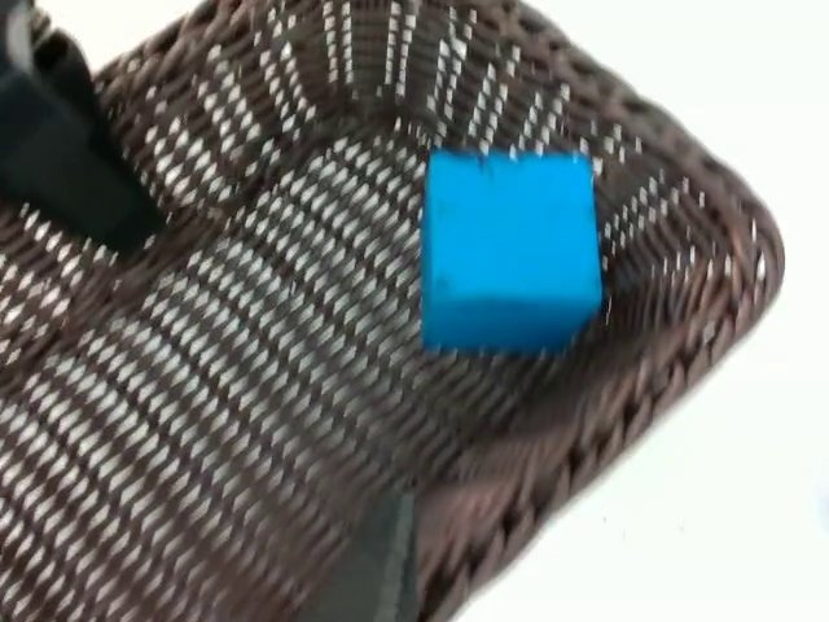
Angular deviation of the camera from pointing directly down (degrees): 24°
